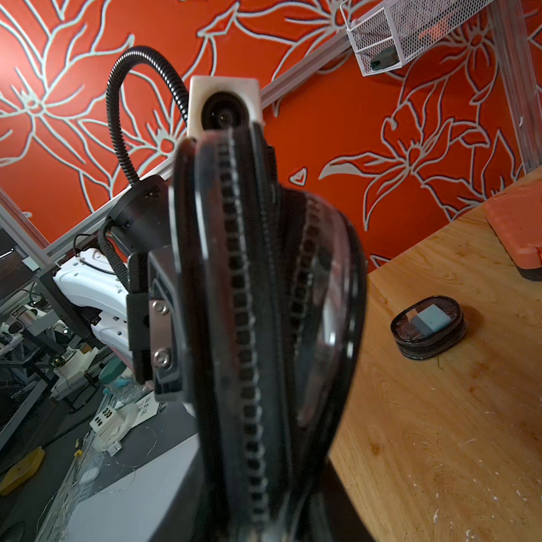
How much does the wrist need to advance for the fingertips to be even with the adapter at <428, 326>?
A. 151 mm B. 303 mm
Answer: B
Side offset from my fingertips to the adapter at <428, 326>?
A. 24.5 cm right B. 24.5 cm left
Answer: A
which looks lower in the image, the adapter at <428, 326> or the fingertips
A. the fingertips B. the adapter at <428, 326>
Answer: A
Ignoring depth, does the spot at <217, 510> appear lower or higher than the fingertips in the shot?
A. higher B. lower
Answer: B
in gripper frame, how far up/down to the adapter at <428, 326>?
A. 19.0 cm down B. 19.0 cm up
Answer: A
